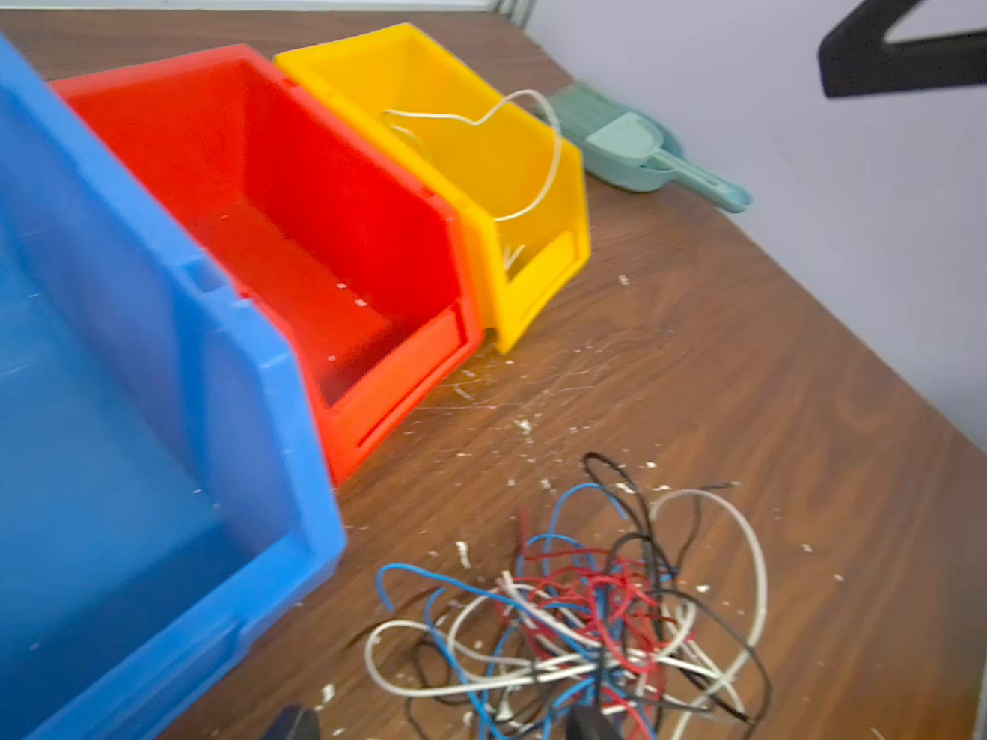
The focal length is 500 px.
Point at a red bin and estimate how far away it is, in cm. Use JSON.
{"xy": [332, 239], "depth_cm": 29.4}
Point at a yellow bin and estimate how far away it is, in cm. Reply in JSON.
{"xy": [372, 75], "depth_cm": 32.1}
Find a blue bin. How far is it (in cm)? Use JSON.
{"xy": [28, 514], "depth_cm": 19.3}
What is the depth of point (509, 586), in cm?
23.3
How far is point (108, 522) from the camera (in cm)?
20.0
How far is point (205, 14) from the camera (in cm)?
41.6
